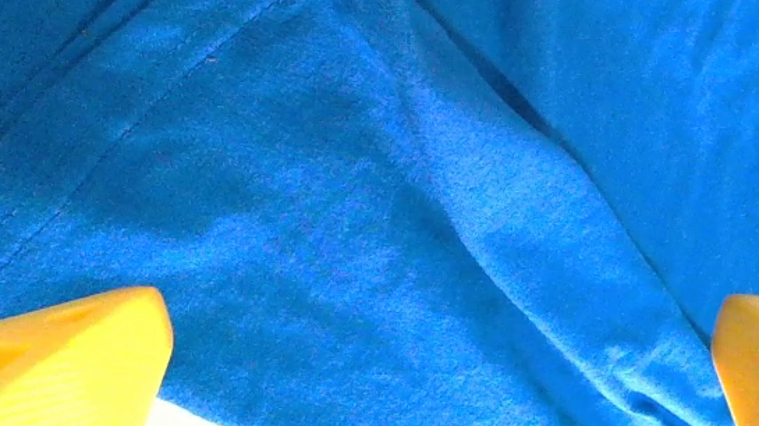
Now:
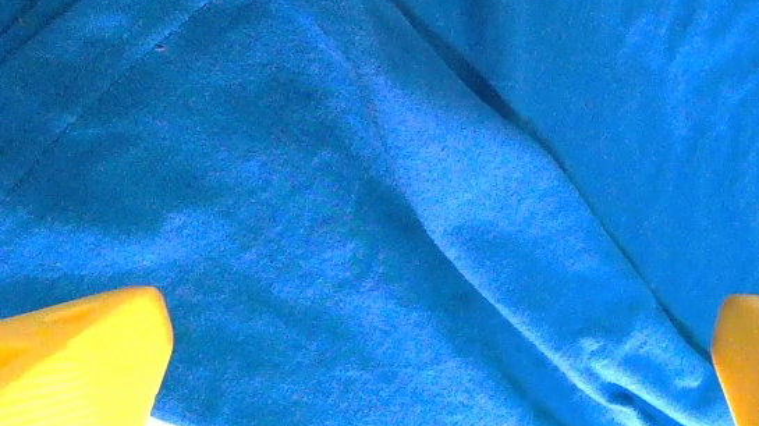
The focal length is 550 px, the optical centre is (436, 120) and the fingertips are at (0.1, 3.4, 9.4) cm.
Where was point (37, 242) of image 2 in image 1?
[95, 244]
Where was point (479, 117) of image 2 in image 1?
[514, 128]
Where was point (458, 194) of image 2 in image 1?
[493, 202]
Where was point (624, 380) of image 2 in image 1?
[648, 389]
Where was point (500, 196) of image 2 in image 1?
[532, 205]
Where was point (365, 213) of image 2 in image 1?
[401, 220]
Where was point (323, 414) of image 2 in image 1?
[356, 416]
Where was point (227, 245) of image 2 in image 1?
[269, 250]
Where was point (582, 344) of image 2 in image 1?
[608, 352]
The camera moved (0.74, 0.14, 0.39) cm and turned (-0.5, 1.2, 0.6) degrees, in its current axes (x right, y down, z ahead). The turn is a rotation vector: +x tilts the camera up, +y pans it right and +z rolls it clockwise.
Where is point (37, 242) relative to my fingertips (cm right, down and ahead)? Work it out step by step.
In image 1: (95, 244)
Lens distortion: small
Without the rotation = (95, 244) rotated by (0.5, -1.2, -0.6) degrees = (81, 244)
Disparity in x = 81 - 37 = 44 px
Pixels from centre = 81 - 436 = -355 px
Depth = (focal length × move right - pixels from centre × move ahead) / disparity = (550 × 0.74 - (-355) × 0.39) / 44 = (407 - (-138.45)) / 44 = 545.45 / 44 = 12.4 cm
Right of the camera = (x - centre x) × depth / focal length = (37 - 436) × 12.4 / 550 = -9.0 cm
Down from the camera = (y - centre y) × depth / focal length = (242 - 120) × 12.4 / 550 = 2.8 cm
From the fingertips = (right, down, depth) - fingertips = (-9.0, 2.8, 12.4) - (0.1, 3.4, 9.4) = (-9.1, -0.6, 3.0) cm
Between the fingers? no
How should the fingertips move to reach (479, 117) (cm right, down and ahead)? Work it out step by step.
In image 1: (514, 128)
Lens distortion: small
Without the rotation = (514, 128) rotated by (0.5, -1.2, -0.6) degrees = (502, 122)
Disparity in x = 502 - 479 = 23 px
Pixels from centre = 502 - 436 = 66 px
Depth = (focal length × move right - pixels from centre × move ahead) / disparity = (550 × 0.74 - 66 × 0.39) / 23 = (407 - 25.74) / 23 = 381.26 / 23 = 16.6 cm
Right of the camera = (x - centre x) × depth / focal length = (479 - 436) × 16.6 / 550 = 1.3 cm
Down from the camera = (y - centre y) × depth / focal length = (117 - 120) × 16.6 / 550 = -0.1 cm
From the fingertips = (right, down, depth) - fingertips = (1.3, -0.1, 16.6) - (0.1, 3.4, 9.4) = (1.2, -3.5, 7.2) cm
Between the fingers? no
